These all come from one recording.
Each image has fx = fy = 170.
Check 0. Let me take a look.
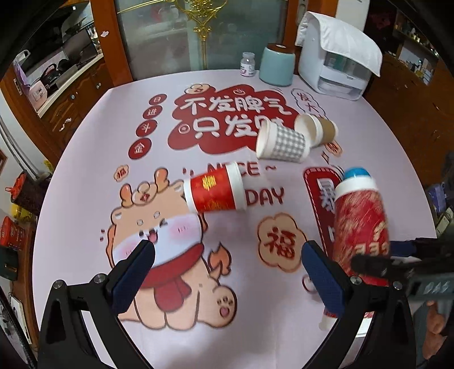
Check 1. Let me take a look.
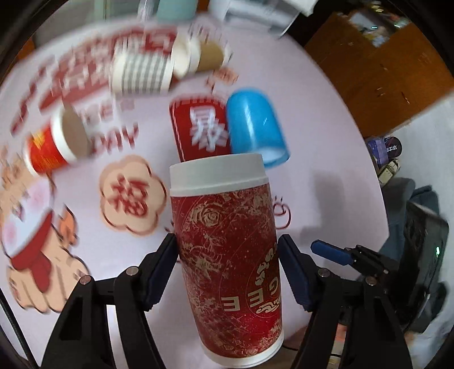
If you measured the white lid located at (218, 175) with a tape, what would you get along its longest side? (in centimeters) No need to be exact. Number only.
6
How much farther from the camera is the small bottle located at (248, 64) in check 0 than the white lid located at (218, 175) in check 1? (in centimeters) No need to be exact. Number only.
37
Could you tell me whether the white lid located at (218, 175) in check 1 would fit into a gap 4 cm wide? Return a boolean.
True
